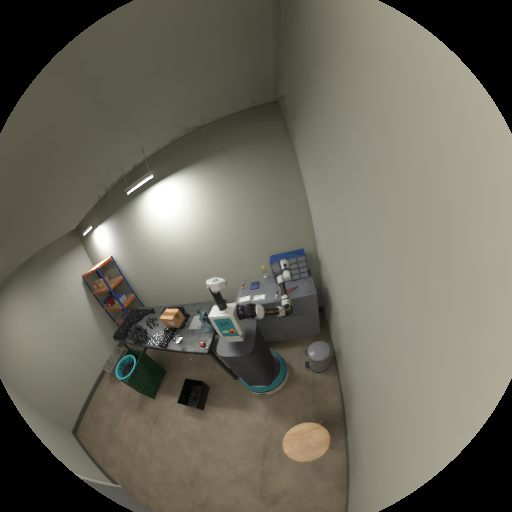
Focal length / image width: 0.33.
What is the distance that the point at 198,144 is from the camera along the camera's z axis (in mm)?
1457

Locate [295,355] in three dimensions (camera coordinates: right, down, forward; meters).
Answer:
(0.499, 1.256, 1.870)

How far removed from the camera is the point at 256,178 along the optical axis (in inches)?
63.01

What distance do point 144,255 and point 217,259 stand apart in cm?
121.5

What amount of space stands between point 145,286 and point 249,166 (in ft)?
8.410

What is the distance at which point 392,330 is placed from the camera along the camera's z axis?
0.371 metres

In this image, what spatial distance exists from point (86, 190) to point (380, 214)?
8.313ft

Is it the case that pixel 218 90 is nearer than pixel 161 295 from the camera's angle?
Yes

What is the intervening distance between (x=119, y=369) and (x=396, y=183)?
125.08 inches

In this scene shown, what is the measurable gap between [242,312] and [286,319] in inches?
34.52

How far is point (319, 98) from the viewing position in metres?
0.423

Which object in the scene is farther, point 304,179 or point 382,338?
point 304,179

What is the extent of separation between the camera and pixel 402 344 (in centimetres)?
30.4

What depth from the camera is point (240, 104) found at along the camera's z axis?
1.112 metres

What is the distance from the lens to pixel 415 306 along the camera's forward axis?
0.258m

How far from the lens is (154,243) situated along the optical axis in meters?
2.094

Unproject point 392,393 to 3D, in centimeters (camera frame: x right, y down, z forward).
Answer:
(45.3, 45.7, 30.1)

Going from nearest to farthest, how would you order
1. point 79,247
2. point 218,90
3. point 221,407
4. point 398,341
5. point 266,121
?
point 398,341 < point 218,90 < point 266,121 < point 221,407 < point 79,247

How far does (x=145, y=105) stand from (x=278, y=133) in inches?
47.36

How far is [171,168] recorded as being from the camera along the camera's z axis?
1.595 metres

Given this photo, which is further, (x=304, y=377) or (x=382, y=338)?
(x=304, y=377)

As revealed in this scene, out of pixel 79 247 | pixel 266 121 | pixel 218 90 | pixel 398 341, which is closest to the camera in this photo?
pixel 398 341

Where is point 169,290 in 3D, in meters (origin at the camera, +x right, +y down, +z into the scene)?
(-1.404, 0.560, 2.496)
